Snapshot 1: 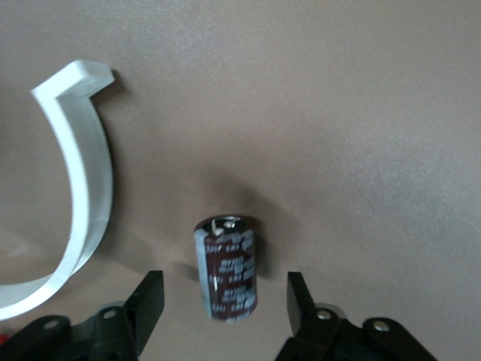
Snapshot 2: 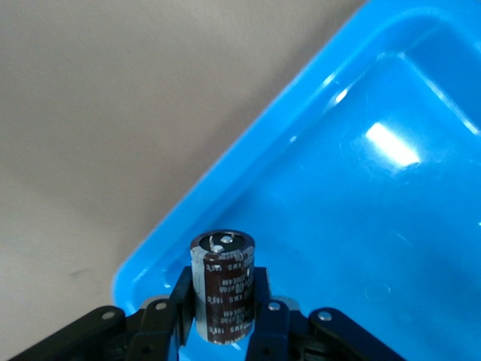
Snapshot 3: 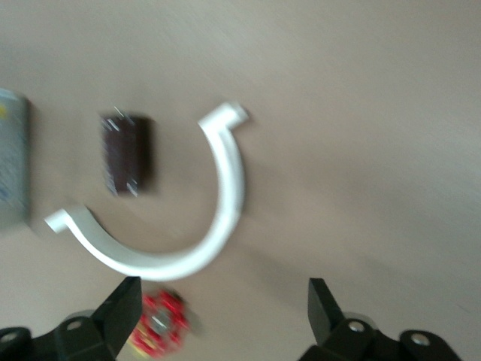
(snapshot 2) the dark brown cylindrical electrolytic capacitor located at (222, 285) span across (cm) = 2.8
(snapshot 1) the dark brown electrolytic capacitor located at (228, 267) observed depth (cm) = 13.5
